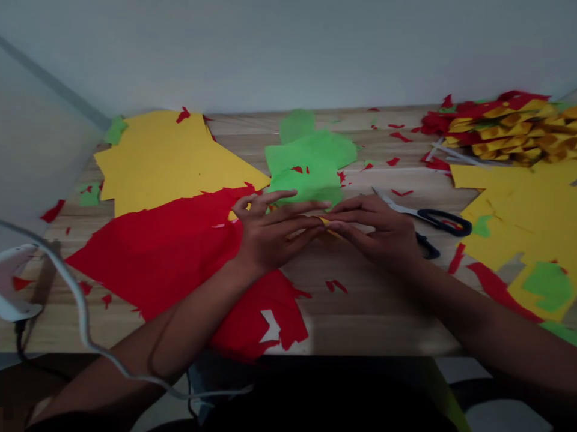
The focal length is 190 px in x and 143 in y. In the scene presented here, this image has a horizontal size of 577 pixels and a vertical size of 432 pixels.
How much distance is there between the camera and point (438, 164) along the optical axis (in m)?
0.361

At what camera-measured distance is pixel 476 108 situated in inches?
15.28

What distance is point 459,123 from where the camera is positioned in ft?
1.221

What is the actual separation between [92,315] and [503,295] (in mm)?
560

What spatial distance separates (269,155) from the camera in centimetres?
34.0

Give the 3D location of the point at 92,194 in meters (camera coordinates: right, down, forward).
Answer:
(-0.374, -0.054, 0.340)

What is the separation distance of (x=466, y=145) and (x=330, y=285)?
42.7 cm

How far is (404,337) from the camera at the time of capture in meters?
0.243

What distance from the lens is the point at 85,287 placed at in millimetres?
269

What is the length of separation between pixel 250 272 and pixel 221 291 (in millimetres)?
43

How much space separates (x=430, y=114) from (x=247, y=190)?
440 mm

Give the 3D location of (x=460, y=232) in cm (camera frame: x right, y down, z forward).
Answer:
(26.2, 3.4, 30.1)

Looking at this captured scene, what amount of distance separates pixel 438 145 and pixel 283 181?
32.0 cm

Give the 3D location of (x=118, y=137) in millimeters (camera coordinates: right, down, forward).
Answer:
(-380, -231, 398)

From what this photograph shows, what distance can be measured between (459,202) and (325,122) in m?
0.328

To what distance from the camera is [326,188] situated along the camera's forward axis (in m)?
0.320

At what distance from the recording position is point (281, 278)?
0.273m

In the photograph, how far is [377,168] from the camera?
1.184 feet
